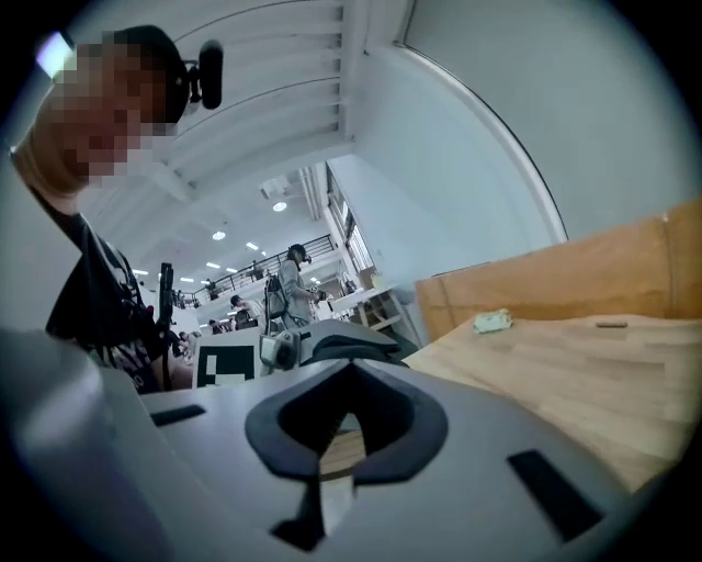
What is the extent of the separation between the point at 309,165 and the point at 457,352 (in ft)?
7.208

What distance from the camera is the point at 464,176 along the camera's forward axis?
675 mm

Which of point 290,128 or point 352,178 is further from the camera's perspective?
point 352,178

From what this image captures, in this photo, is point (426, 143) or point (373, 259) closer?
point (426, 143)

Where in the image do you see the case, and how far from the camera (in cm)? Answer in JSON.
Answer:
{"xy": [494, 322], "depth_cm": 56.1}

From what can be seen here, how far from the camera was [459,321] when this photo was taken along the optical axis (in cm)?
100.5

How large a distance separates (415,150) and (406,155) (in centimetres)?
10.8

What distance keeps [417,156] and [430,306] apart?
1.159 metres

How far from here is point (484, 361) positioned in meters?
0.442

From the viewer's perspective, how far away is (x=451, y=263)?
1.046 m

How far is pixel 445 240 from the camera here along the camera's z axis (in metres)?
1.019

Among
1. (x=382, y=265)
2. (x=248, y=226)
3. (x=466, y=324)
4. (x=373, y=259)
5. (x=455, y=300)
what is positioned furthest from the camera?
(x=248, y=226)

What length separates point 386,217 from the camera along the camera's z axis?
172.5 cm

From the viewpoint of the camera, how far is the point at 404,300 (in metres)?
2.024

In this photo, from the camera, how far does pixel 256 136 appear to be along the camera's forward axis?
1.267m

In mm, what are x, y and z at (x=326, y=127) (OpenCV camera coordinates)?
(-276, -1706, 1518)

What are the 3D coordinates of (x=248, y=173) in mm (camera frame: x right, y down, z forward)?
(-1115, -1118, 1475)

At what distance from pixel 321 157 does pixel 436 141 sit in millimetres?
1405
